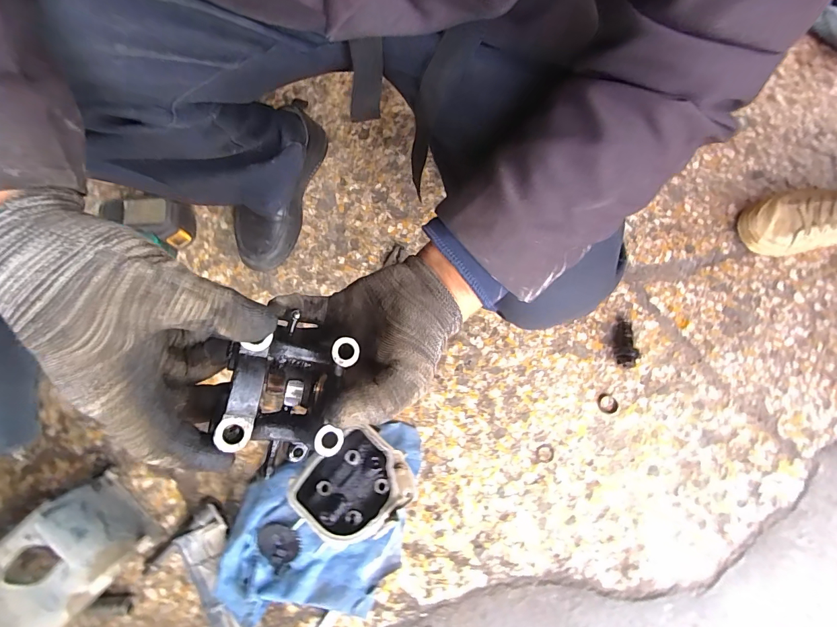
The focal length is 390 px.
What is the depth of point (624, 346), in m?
0.569
